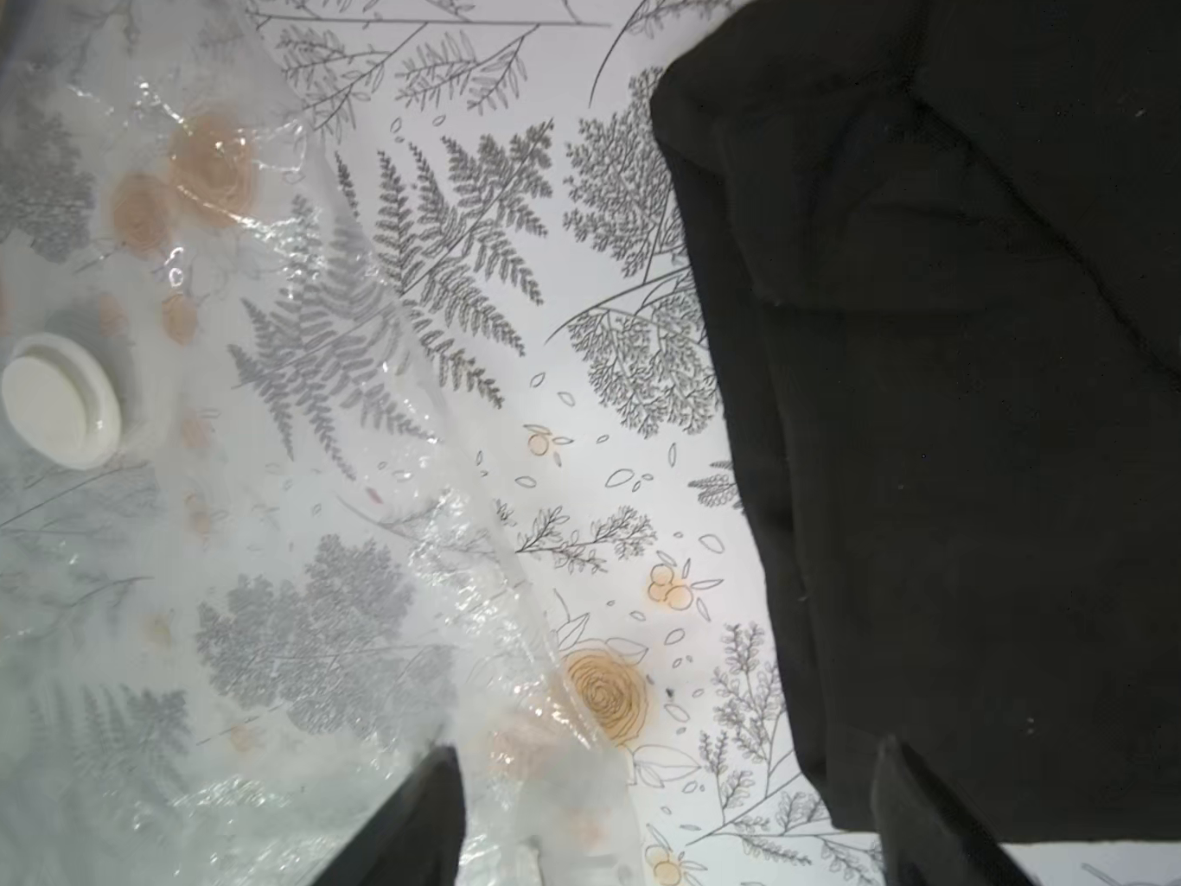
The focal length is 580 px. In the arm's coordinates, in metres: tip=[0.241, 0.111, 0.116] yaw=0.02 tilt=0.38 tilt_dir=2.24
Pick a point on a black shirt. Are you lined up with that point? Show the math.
Black shirt: pixel (1080, 462)
Where the gripper would land: (738, 547)
Error right in the picture ≈ 0.094 m
Error up in the picture ≈ 0.036 m
Picture right, in the arm's axes = (cos(yaw), sin(yaw)) = (cos(0.02), sin(0.02)) = (1.000, 0.020)
Picture up, in the arm's axes = (-sin(yaw), cos(yaw)) = (-0.020, 1.000)
Move = error right * picture right + error up * picture up = 0.094 * (1.000, 0.020) + 0.036 * (-0.020, 1.000) = (0.093, 0.038) m
New position = tip + move = (0.241, 0.111) + (0.093, 0.038) = (0.334, 0.149) m
Length of the move = sqrt(0.093^2 + 0.038^2) = 0.100 m
Lined up (within 0.02 m)? 0.100 >= 0.02, so no
